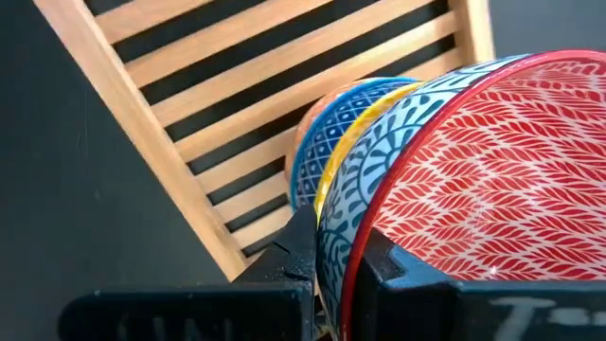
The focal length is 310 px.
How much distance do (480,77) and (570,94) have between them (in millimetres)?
50

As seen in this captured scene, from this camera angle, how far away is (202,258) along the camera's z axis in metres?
0.233

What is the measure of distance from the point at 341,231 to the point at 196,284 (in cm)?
20.1

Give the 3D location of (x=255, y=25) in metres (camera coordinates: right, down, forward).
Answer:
(-0.029, -0.089, 0.190)

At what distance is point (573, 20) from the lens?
0.836 ft

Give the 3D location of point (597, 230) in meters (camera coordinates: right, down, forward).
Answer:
(0.120, 0.025, 0.124)

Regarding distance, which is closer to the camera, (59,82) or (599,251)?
(599,251)

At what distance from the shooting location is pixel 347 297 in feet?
0.235

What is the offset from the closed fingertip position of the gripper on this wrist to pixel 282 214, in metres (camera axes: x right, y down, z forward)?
(-0.025, 0.017, 0.126)

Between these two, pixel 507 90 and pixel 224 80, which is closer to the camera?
pixel 507 90

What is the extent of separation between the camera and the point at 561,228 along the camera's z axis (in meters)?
0.128

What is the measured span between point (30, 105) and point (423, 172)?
214 mm

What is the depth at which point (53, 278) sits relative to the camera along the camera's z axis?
20.9cm

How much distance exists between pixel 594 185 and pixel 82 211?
10.75 inches

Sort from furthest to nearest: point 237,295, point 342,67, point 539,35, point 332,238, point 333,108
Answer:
point 539,35 → point 342,67 → point 333,108 → point 332,238 → point 237,295

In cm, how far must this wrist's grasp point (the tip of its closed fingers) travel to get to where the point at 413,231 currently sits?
4.2

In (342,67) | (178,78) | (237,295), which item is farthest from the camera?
(342,67)

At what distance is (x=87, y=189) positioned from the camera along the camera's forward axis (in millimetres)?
197

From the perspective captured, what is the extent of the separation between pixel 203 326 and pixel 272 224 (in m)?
0.203

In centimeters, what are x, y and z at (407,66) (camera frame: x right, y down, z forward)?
(7.8, -7.5, 22.7)

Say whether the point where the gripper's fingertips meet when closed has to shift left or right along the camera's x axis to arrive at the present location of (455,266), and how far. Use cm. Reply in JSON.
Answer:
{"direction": "right", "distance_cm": 5.7}

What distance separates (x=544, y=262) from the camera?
5.14 inches

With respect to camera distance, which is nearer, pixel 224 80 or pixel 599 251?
pixel 599 251

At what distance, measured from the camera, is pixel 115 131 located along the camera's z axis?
0.191 meters

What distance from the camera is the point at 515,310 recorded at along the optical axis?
3.5 centimetres

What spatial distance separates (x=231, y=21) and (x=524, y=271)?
0.659 feet

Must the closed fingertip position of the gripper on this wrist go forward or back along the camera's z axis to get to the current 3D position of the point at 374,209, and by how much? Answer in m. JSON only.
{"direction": "back", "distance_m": 0.038}
